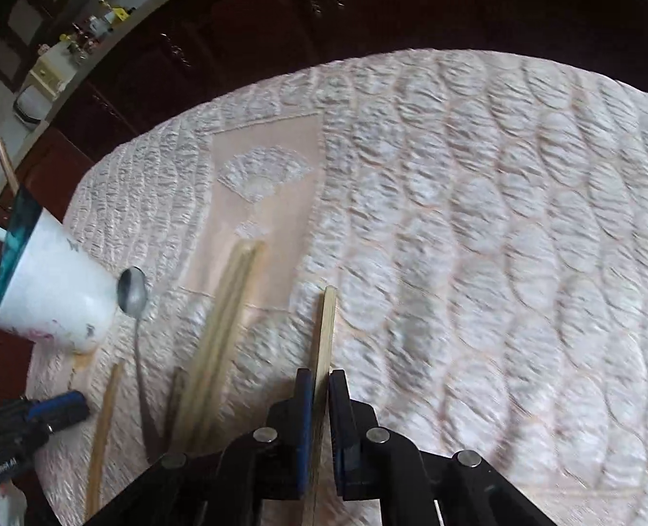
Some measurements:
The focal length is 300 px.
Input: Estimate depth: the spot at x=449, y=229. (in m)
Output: Somewhere near 0.144 meters.
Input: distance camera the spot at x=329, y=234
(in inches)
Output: The depth is 6.6 inches.
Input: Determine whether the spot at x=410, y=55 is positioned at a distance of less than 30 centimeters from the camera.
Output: yes
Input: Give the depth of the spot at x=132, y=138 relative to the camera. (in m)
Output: Close to 0.923 meters.
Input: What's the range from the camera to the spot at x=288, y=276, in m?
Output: Close to 0.166 meters.
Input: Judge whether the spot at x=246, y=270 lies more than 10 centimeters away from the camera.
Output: yes
